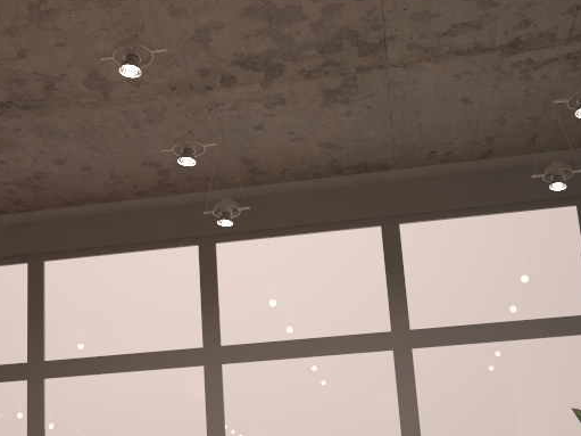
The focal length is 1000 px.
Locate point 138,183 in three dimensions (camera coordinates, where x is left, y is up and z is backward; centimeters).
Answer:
(85, 19, -555)

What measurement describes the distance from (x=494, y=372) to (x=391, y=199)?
3.50ft

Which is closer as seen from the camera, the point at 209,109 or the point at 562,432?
the point at 209,109

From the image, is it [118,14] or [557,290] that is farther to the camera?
[557,290]

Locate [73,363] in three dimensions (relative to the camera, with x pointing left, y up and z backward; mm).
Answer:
(1216, -815, -5516)

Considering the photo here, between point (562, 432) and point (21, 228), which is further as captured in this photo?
point (21, 228)

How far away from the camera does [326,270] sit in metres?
5.51

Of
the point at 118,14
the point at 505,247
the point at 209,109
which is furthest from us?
the point at 505,247

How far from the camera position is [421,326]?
535cm

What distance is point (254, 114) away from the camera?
4.80 meters

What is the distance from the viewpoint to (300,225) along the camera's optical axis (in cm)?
559

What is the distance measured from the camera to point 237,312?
5.49 m

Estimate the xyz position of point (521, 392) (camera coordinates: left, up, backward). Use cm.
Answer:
(-117, -89, -518)

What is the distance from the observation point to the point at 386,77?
14.9ft

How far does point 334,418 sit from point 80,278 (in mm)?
1655

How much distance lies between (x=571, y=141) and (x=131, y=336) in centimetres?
258

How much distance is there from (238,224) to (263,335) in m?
0.64

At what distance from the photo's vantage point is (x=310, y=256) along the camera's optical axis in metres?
5.54

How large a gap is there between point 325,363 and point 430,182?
3.72 feet

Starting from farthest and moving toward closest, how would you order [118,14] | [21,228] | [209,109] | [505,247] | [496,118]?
[21,228] → [505,247] → [496,118] → [209,109] → [118,14]

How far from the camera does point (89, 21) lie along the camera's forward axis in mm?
3859

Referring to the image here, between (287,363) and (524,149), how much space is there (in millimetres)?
1704

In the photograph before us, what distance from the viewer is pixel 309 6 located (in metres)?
3.90
